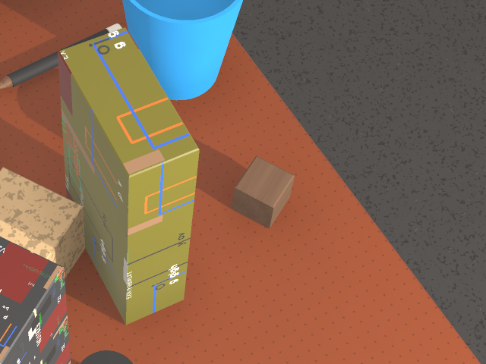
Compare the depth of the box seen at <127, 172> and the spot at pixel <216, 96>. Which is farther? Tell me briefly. It's the spot at pixel <216, 96>.
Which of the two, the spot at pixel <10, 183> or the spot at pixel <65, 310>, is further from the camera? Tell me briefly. That's the spot at pixel <10, 183>.
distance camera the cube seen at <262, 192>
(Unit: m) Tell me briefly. I'd say 0.857 metres.
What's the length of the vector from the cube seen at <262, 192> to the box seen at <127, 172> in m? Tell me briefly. My estimate is 0.195 metres.
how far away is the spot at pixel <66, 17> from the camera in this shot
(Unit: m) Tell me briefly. The depth is 0.957 metres.
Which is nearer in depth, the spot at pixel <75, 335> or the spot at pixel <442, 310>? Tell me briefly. The spot at pixel <75, 335>, by the look of it.
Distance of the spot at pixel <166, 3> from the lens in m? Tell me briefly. The spot at pixel <166, 3> sits about 0.927 metres away.
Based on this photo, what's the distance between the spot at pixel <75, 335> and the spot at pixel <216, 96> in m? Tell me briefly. It's about 0.211 metres.
